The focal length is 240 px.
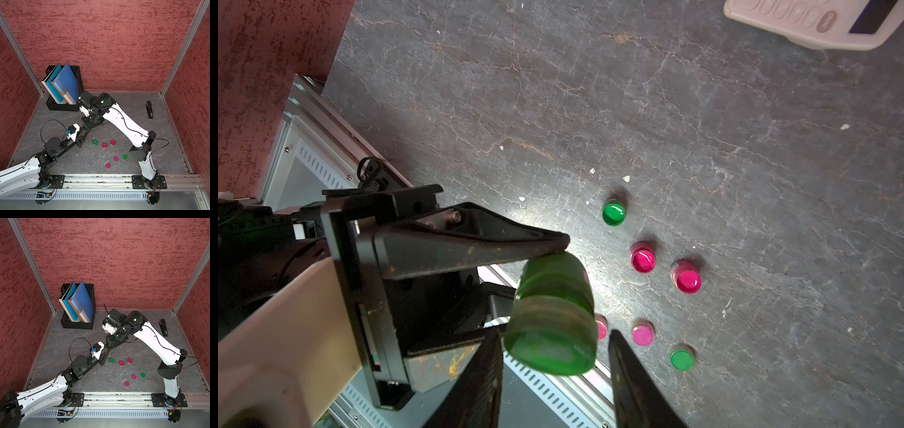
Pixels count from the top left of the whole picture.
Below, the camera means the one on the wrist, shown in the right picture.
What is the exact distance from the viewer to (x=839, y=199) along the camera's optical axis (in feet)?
0.927

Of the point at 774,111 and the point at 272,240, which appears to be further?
the point at 774,111

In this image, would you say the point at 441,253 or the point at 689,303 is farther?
the point at 689,303

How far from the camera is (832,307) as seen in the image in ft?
0.989

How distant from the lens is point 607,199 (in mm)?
346

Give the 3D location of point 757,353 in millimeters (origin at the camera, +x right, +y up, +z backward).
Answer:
(278, -187, -332)

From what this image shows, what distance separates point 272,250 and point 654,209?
366mm

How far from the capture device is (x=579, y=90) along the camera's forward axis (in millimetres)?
331

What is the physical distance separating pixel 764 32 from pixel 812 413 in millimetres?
465

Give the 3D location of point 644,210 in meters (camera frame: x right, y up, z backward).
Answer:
(0.124, -0.002, -0.336)

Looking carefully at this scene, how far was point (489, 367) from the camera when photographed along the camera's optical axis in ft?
0.260

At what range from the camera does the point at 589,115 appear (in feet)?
1.093

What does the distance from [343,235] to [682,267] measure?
337mm

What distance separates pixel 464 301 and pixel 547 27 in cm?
33.9

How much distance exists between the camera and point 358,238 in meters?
0.101

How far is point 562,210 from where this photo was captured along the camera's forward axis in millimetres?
364

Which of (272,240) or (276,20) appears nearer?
(272,240)

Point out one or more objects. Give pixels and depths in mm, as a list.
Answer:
- lid [552, 333]: 82 mm
